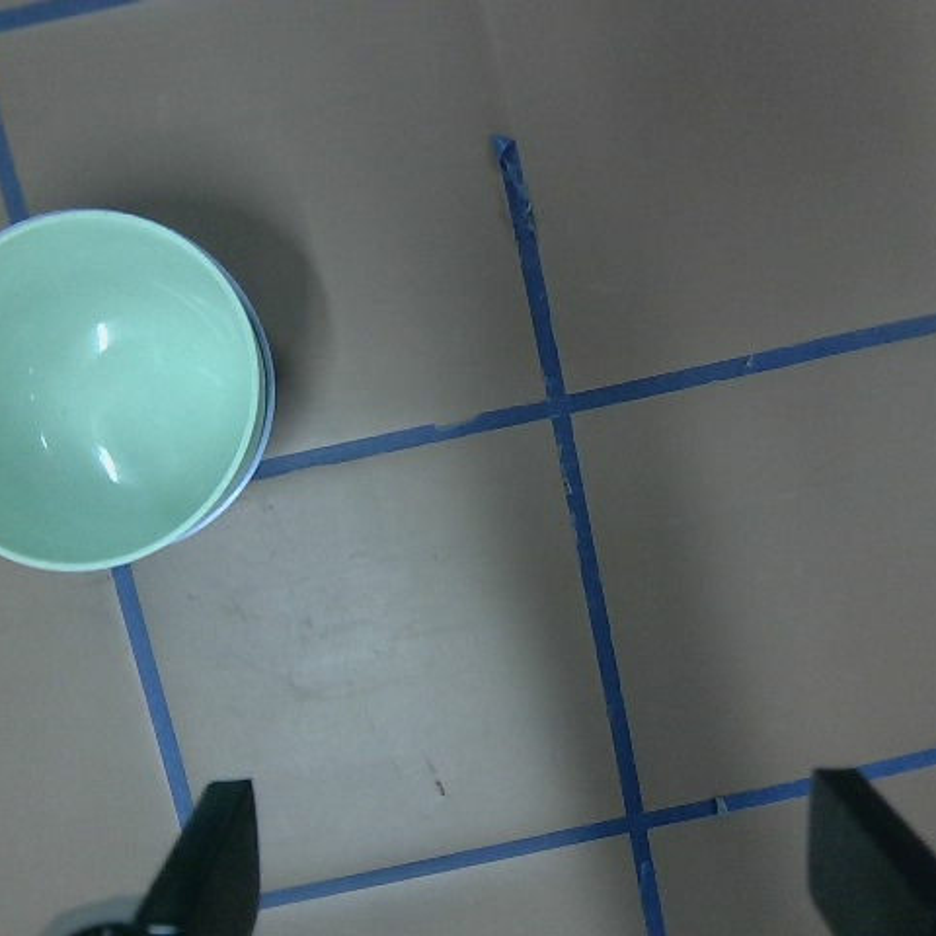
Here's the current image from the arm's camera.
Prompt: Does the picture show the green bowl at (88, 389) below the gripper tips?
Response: no

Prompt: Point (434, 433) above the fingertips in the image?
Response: yes

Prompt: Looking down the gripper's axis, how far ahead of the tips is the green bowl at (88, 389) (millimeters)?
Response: 291 millimeters

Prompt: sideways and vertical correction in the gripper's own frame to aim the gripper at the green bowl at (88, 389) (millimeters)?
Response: left: 195 millimeters and up: 65 millimeters

